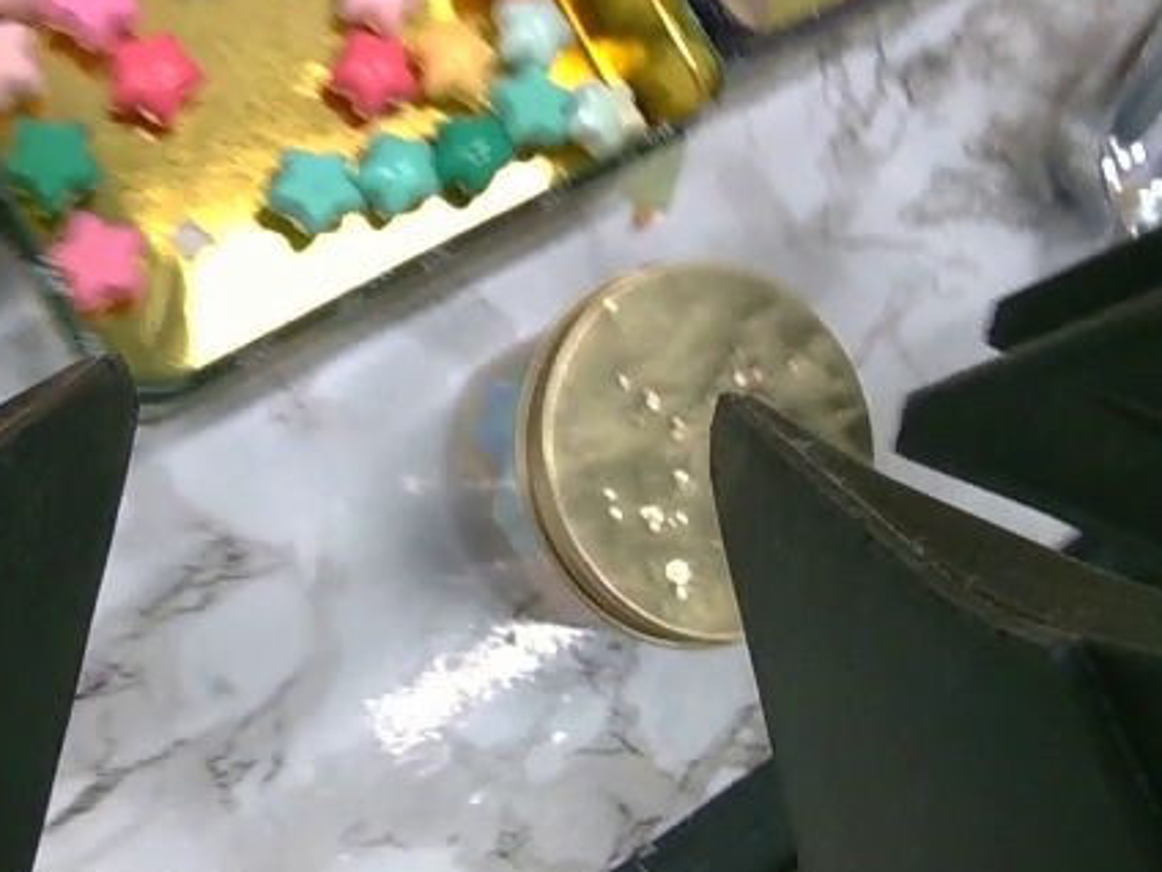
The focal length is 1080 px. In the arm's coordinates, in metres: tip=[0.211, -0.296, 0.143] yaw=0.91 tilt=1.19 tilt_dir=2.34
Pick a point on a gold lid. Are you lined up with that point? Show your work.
Gold lid: at (631, 371)
Where the gripper would land, going straight down: (263, 506)
Gap right in the picture: about 0.066 m
Gap up in the picture: about 0.025 m
Picture right, in the arm's axes = (cos(yaw), sin(yaw)) = (cos(0.91), sin(0.91)) = (0.614, 0.790)
Picture up, in the arm's axes = (-sin(yaw), cos(yaw)) = (-0.790, 0.614)
Move = gap right * picture right + gap up * picture up = 0.066 * (0.614, 0.790) + 0.025 * (-0.790, 0.614) = (0.021, 0.067) m
New position = tip + move = (0.211, -0.296) + (0.021, 0.067) = (0.232, -0.229) m
Length of the move = sqrt(0.021^2 + 0.067^2) = 0.070 m
Lined up (within 0.02 m)? 0.070 >= 0.02, so no
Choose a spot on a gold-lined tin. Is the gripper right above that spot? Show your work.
Gold-lined tin: at (237, 283)
Where the gripper would land, going straight down: (263, 506)
Gap right in the picture: about -0.011 m
Gap up in the picture: about 0.055 m
Picture right, in the arm's axes = (cos(yaw), sin(yaw)) = (cos(0.91), sin(0.91)) = (0.614, 0.790)
Picture up, in the arm's axes = (-sin(yaw), cos(yaw)) = (-0.790, 0.614)
Move = gap right * picture right + gap up * picture up = -0.011 * (0.614, 0.790) + 0.055 * (-0.790, 0.614) = (-0.050, 0.025) m
New position = tip + move = (0.211, -0.296) + (-0.050, 0.025) = (0.161, -0.271) m
Length of the move = sqrt((-0.050)^2 + 0.025^2) = 0.056 m
Lined up (within 0.02 m)? 0.056 >= 0.02, so no
